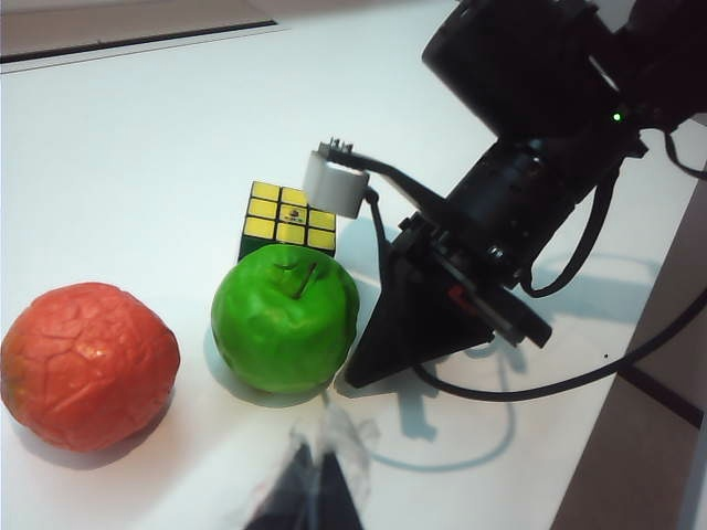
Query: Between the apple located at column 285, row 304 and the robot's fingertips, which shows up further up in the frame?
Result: The apple located at column 285, row 304 is further up in the frame.
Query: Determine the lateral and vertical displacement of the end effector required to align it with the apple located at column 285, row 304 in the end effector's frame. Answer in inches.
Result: The gripper should go 1.2 in left and 2.3 in down.
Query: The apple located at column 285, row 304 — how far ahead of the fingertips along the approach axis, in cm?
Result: Estimated 14.5 cm.
